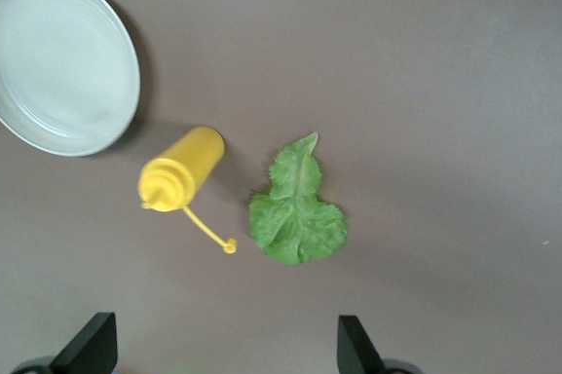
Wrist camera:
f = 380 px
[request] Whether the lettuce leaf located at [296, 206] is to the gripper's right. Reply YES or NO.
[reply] YES
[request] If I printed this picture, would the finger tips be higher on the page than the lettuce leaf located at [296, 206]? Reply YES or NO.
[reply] NO
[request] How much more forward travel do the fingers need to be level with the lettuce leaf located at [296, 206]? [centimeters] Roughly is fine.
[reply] 28
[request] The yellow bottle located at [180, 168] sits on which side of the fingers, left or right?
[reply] left
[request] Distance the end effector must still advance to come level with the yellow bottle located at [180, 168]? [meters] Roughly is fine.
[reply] 0.16
